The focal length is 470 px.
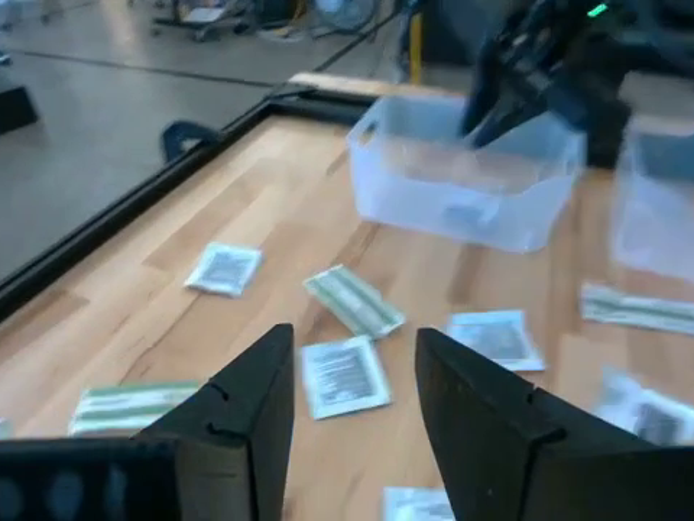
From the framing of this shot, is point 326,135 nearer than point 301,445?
No

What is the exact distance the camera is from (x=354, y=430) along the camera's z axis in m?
0.290

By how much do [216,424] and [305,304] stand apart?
12.41 inches

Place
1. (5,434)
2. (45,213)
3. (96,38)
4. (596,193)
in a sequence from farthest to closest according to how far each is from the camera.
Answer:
(96,38), (45,213), (596,193), (5,434)

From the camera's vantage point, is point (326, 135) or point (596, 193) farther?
point (326, 135)

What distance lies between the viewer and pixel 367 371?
323 millimetres

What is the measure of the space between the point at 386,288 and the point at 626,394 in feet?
0.590

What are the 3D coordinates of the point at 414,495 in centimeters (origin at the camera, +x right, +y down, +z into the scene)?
(3.7, 13.0, 25.9)

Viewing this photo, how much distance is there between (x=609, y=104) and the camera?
1.099 feet

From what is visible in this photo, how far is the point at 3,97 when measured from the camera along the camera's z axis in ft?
8.378

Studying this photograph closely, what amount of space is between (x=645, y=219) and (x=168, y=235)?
416 mm

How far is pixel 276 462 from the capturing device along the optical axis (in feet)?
0.266

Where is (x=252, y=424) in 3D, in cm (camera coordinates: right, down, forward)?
(-1.3, 2.2, 6.3)

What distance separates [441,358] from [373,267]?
32.2 cm

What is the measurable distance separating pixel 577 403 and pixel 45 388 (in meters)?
0.357

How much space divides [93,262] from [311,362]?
23.4cm

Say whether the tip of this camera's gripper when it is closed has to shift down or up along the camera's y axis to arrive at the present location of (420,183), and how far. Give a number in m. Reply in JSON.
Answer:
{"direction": "up", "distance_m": 0.088}

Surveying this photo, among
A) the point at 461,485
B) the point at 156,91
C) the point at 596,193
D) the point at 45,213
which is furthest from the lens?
the point at 156,91

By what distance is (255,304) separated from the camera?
37.5cm

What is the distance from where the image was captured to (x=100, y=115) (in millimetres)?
2788

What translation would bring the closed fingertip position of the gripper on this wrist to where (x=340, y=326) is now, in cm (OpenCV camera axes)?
(-0.9, 3.0, 24.8)

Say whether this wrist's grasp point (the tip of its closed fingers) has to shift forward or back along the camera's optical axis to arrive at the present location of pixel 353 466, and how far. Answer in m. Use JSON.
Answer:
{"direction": "forward", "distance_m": 0.162}

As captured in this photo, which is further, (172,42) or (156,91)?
(172,42)

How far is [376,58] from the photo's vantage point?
3413 mm

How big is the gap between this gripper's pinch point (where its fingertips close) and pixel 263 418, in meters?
0.044

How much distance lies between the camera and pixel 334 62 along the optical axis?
3379 millimetres

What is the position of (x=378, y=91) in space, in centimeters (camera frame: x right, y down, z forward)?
(4.6, -25.8, 72.2)
